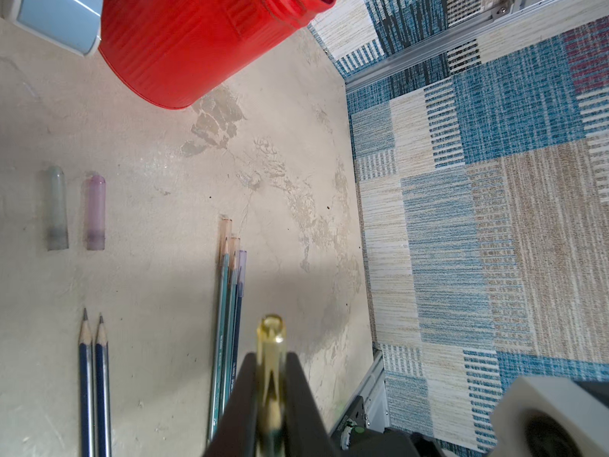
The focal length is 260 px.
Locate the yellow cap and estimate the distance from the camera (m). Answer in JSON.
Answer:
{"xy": [270, 336], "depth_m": 0.078}

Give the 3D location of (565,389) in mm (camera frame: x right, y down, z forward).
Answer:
(96, 56, 109)

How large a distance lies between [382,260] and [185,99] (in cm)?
62.7

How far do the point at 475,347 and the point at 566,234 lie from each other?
0.280 m

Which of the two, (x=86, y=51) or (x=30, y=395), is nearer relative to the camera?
(x=30, y=395)

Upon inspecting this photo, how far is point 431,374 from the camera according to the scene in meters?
0.666

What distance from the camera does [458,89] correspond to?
0.650 meters

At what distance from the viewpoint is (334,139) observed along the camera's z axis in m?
0.592

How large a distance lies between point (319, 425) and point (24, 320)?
169mm

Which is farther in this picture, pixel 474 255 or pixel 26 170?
pixel 474 255

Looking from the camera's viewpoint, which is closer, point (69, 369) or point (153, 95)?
point (69, 369)

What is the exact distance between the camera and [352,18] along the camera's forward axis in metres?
0.581

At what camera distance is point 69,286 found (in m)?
0.144

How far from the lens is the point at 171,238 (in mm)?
209

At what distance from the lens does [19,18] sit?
118 mm

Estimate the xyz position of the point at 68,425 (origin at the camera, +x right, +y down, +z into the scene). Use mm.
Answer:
(-139, 110, 138)

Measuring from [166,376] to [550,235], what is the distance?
71.2 centimetres

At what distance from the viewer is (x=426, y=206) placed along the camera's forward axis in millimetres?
679
